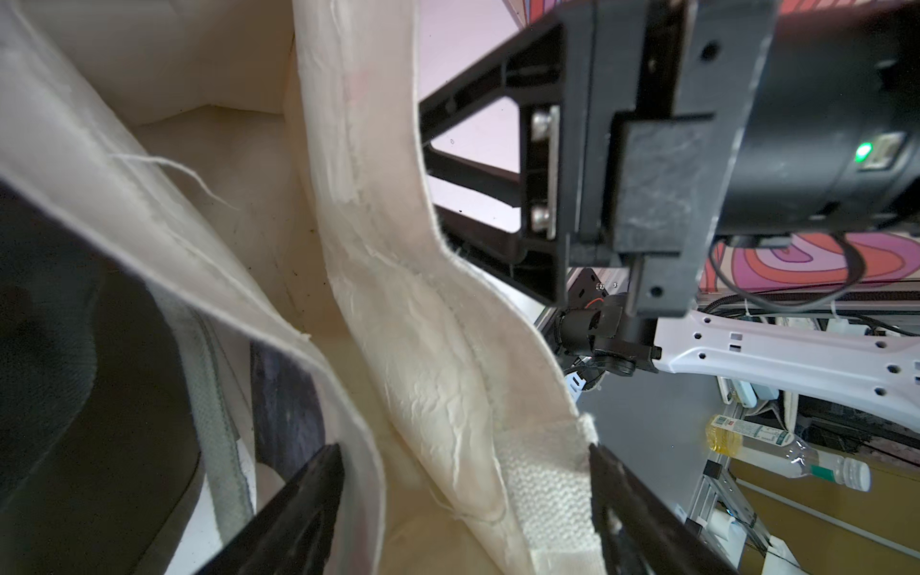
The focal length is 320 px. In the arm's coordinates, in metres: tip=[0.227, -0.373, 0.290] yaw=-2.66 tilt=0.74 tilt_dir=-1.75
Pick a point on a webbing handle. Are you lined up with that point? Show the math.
Webbing handle: at (543, 472)
Spot straight below the gripper: (333, 357)
Error right in the image ≈ 0.022 m
Error up in the image ≈ -0.003 m
Image right, in the arm's axes = (cos(yaw), sin(yaw)) = (cos(-2.66), sin(-2.66)) = (-0.886, -0.463)
Image up, in the arm's axes = (-sin(yaw), cos(yaw)) = (0.463, -0.886)
Move = error right · image right + error up · image up = 0.022 · (-0.886, -0.463) + (-0.003) · (0.463, -0.886) = (-0.021, -0.008) m
Goal = tip + move = (0.227, -0.373) + (-0.021, -0.008) = (0.206, -0.381) m
Distance to move = √((-0.021)² + (-0.008)²) = 0.022 m
Lined up (within 0.02 m)? 0.022 ≥ 0.02, so no
